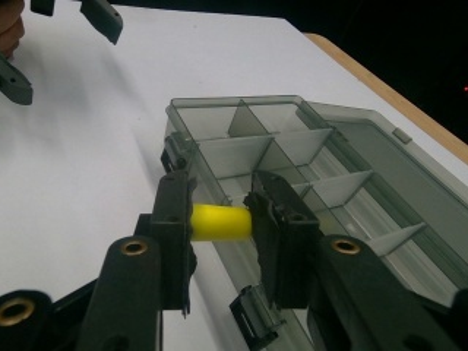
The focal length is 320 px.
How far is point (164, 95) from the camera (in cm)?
31.9
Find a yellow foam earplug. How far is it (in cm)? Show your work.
Pixel: (220, 223)
Edges: (220, 206), (220, 239)
Size in pixels = 239 - 206 = 33 px
True size ≈ 1.0 cm
Distance from the camera = focal length * true size / size in pixels = 320 * 1.0 / 33 = 9.7 cm
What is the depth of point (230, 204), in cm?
17.9
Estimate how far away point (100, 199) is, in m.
0.215
